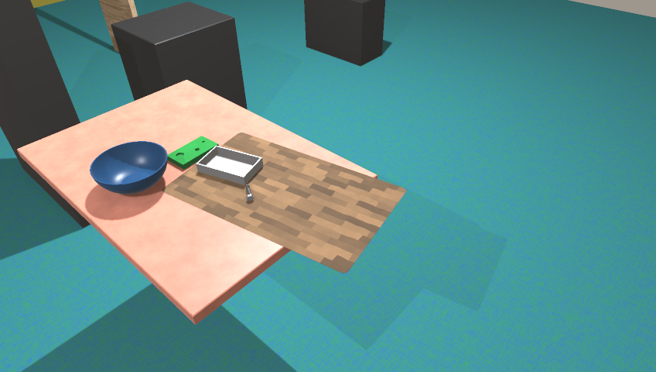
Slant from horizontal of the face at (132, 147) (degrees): 74 deg
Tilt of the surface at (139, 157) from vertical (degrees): 38 deg
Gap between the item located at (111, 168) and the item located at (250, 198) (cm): 20.3 cm
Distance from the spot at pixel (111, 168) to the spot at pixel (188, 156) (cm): 19.2 cm
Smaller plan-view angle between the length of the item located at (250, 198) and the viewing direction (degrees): 14 deg
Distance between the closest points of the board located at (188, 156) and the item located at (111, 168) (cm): 3.4 cm
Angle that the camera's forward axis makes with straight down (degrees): 51 deg
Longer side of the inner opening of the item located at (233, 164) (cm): 13.8 cm
